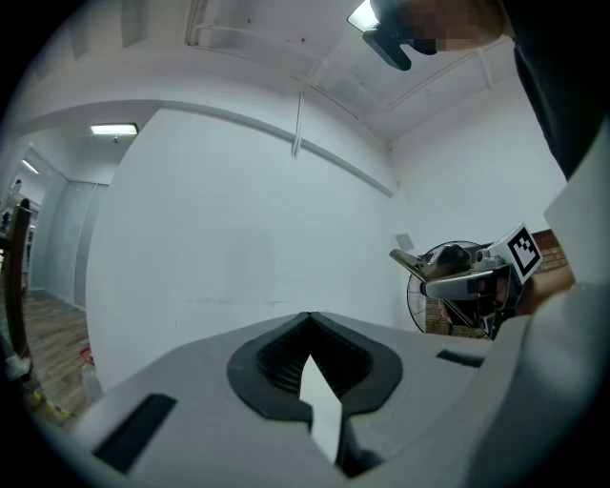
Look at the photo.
Camera distance of the spot at pixel (175,203)? 53.4 centimeters.
How far from the camera would you say the spot at pixel (240,278) is? Maybe 63.4 centimeters.
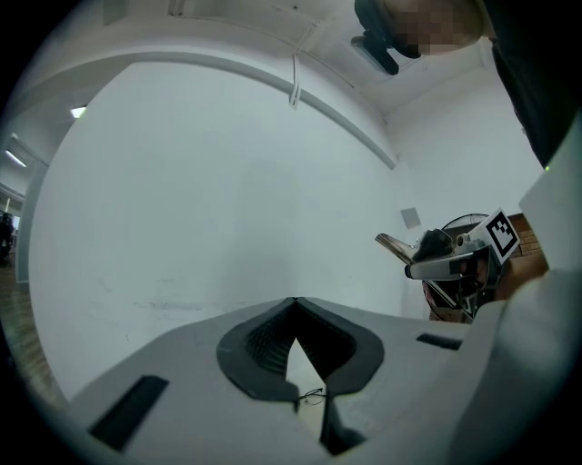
Camera distance of the spot at pixel (296,168)? 53.9 centimeters.
How far from the camera would you say the spot at pixel (290,250) is? Maybe 46.7 centimeters.
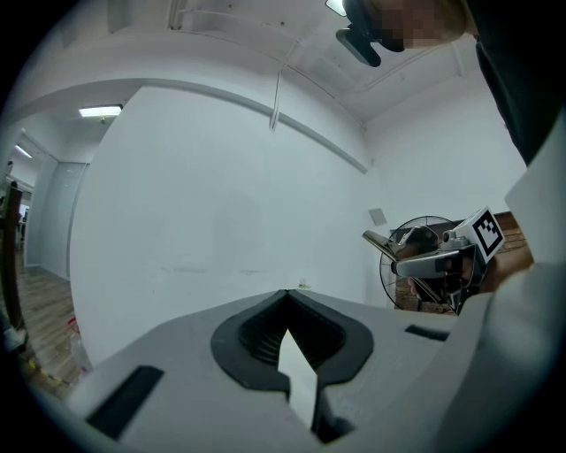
Camera distance of the spot at pixel (195,292)? 50.2 centimeters.
How far from the camera would you say the spot at pixel (328,187) is? Maybe 102.7 centimeters.
